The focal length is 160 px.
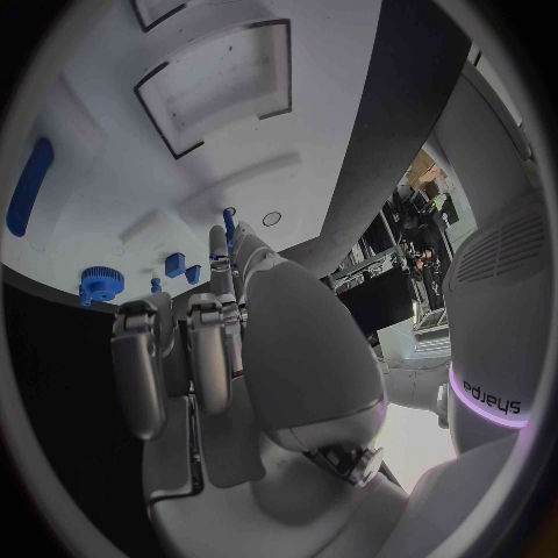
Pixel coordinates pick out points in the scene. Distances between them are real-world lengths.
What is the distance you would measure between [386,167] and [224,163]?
0.682 feet

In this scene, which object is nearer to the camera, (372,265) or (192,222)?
(192,222)

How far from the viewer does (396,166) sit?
0.537 feet

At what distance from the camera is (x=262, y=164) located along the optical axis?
4.37 inches

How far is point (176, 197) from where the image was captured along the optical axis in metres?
0.105

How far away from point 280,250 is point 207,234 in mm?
141

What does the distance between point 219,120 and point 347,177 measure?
15.9cm

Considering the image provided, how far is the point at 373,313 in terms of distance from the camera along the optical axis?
119.3 cm

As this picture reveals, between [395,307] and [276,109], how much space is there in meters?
1.435

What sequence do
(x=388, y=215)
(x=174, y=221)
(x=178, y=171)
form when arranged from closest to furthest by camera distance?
(x=178, y=171)
(x=174, y=221)
(x=388, y=215)

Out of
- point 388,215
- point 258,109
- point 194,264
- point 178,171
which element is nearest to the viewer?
point 258,109

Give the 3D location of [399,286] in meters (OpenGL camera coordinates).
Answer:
(1.011, -0.051, -1.032)

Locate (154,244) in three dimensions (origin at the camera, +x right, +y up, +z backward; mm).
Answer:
(-125, 28, -132)

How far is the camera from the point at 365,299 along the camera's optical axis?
1.245 m

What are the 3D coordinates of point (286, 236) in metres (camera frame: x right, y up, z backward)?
(0.018, 0.051, -0.233)

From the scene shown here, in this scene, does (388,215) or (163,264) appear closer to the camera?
(163,264)

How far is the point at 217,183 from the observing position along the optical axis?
111mm

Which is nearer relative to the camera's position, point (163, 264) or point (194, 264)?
point (163, 264)

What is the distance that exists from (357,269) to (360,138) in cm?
116.6

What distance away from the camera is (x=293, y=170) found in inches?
4.99

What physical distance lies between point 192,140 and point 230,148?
35 millimetres

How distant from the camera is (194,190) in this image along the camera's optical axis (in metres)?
0.108

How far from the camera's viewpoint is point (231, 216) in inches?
5.42
